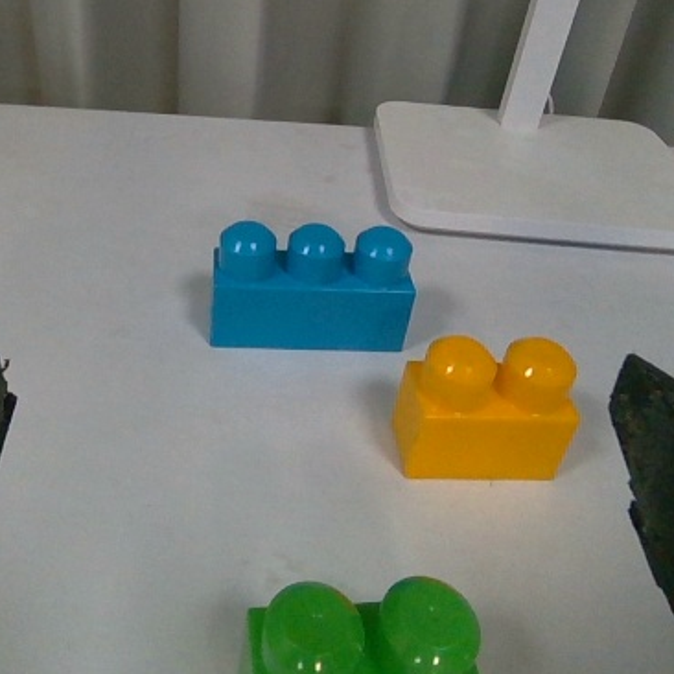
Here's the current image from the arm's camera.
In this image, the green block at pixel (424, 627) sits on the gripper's right.
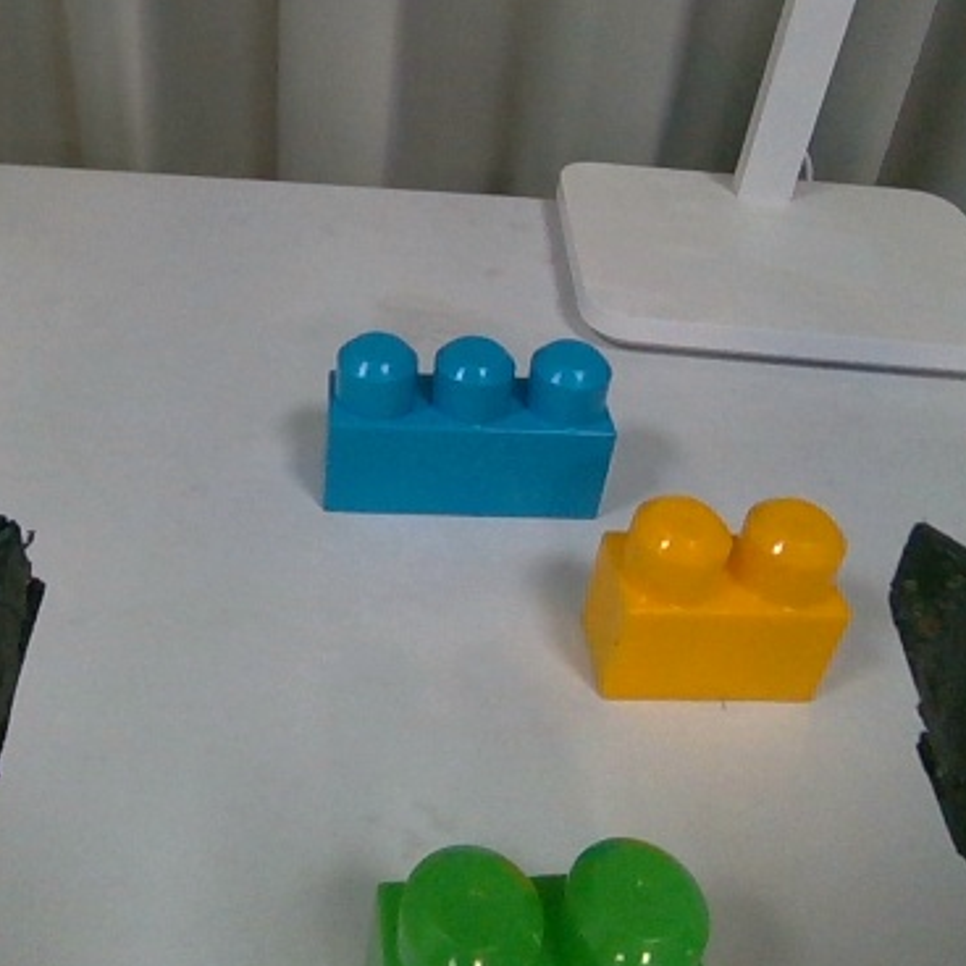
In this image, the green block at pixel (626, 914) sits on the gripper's right.
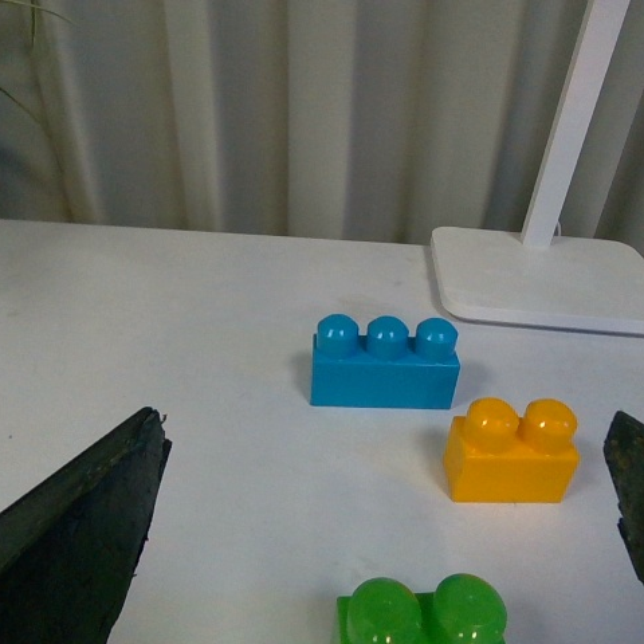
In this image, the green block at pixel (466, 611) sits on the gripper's right.
